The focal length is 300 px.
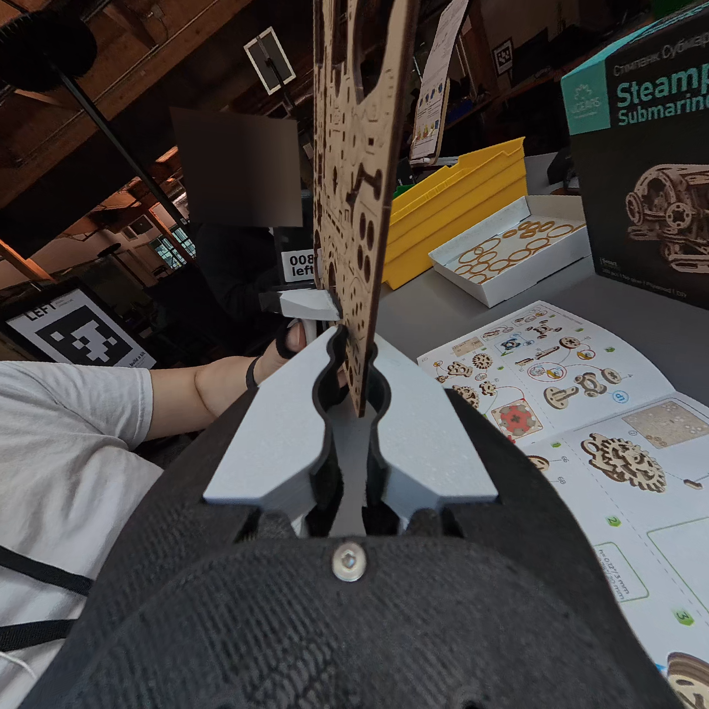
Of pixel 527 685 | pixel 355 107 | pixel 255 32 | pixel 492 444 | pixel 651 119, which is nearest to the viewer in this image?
pixel 527 685

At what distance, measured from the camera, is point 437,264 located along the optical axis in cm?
46.1

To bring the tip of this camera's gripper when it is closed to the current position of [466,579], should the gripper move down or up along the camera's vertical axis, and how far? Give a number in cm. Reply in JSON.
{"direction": "down", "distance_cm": 4.9}

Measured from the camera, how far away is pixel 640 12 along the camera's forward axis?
161.7 centimetres

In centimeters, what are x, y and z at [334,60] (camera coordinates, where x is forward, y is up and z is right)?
(11.9, 11.8, -0.8)

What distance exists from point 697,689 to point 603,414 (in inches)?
4.88

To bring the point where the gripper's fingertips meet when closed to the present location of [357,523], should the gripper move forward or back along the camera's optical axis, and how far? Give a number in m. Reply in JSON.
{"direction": "forward", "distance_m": 0.074}

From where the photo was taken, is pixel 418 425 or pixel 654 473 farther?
pixel 654 473

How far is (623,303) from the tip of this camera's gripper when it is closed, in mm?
253

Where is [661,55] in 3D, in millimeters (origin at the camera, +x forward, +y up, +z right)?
(157, 158, 162)

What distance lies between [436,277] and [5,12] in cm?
479.8

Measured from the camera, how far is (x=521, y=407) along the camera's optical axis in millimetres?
215

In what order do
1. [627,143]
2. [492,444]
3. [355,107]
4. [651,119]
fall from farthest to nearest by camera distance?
[627,143] > [651,119] > [355,107] > [492,444]

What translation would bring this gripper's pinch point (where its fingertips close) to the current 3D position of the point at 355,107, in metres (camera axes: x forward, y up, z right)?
(-0.055, 0.068, 0.002)

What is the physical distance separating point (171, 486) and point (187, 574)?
23mm

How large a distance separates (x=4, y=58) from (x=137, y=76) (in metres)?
3.764

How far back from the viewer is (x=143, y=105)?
12.917ft

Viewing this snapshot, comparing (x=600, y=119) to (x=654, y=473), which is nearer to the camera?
(x=654, y=473)

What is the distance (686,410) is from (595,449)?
0.172 ft

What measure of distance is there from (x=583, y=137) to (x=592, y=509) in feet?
0.855

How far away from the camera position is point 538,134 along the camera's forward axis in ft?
9.239

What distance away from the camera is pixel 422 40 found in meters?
4.811

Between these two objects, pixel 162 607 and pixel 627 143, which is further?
pixel 627 143

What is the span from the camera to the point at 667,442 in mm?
163

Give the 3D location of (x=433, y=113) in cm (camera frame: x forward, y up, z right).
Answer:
(101.9, 82.7, 27.1)

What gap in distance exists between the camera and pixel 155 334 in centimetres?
237.0

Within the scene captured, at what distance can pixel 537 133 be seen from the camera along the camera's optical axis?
2.833 m
